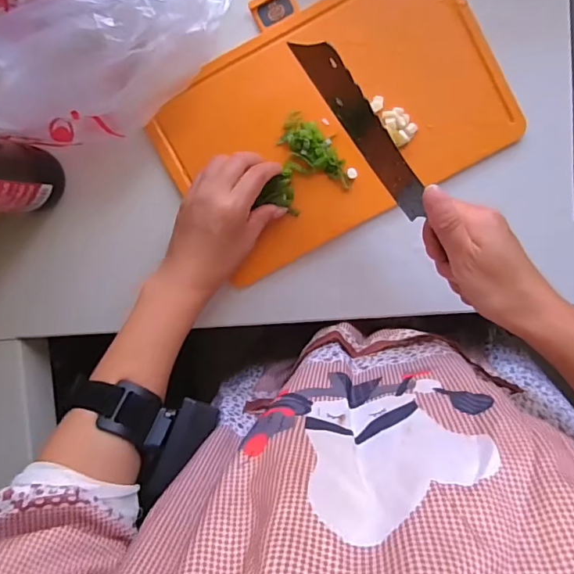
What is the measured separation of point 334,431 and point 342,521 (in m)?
0.070

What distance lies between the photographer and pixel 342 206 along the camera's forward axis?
0.457 m

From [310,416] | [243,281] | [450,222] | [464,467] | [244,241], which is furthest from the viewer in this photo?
[243,281]

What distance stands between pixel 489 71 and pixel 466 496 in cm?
38.9

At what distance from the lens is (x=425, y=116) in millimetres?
437

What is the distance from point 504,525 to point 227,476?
0.131 meters

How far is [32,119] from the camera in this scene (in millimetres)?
388

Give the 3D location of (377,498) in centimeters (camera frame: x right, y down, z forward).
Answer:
(4.2, 9.5, 22.2)

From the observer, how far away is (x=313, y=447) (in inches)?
9.73

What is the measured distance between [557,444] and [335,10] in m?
0.401

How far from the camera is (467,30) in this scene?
42.2 cm

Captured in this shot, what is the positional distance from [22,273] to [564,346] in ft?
1.609

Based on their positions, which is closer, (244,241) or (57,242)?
(244,241)

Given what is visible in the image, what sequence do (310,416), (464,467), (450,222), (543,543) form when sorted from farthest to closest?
(450,222), (310,416), (464,467), (543,543)

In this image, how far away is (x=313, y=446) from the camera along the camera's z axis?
24.9cm

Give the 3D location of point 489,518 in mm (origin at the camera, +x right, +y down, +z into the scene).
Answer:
(84, 94, 199)

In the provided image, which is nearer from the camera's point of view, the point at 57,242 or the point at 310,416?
the point at 310,416

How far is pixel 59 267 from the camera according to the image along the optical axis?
1.615ft

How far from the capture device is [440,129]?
0.440 m

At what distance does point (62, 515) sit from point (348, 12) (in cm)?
45.0

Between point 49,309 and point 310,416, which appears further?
point 49,309

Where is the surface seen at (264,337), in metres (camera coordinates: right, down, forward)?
(-0.035, 0.080, 0.807)

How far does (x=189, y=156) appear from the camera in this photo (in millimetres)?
463
